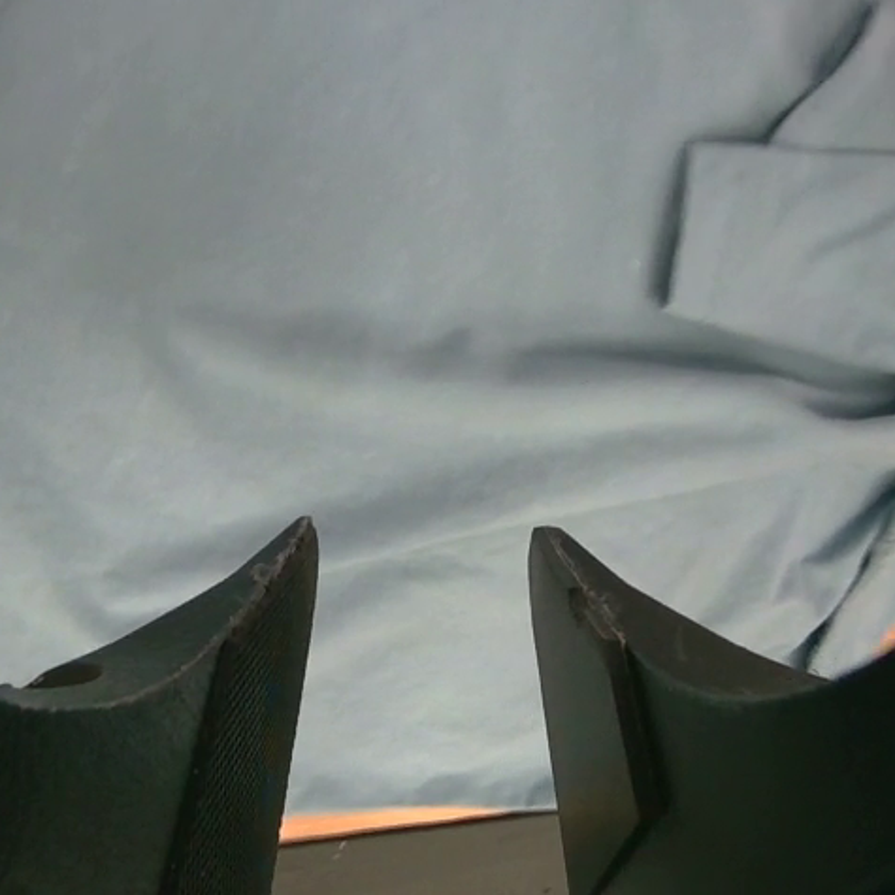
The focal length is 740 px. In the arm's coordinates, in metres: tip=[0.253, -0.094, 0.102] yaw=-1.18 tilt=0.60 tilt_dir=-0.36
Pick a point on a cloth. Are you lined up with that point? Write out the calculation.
Cloth: at (436, 274)
Where the gripper would land if lowered straight down: (301, 387)
Offset right in the picture: about 0.044 m
Offset up in the picture: about 0.031 m
Picture right, in the arm's axes = (cos(yaw), sin(yaw)) = (cos(-1.18), sin(-1.18)) = (0.381, -0.925)
Picture up, in the arm's axes = (-sin(yaw), cos(yaw)) = (0.925, 0.381)
Move = offset right * picture right + offset up * picture up = 0.044 * (0.381, -0.925) + 0.031 * (0.925, 0.381) = (0.045, -0.029) m
Goal = tip + move = (0.253, -0.094) + (0.045, -0.029) = (0.298, -0.123) m
Distance to move = sqrt(0.045^2 + (-0.029)^2) = 0.054 m
Lined up (within 0.02 m)? 0.054 >= 0.02, so no
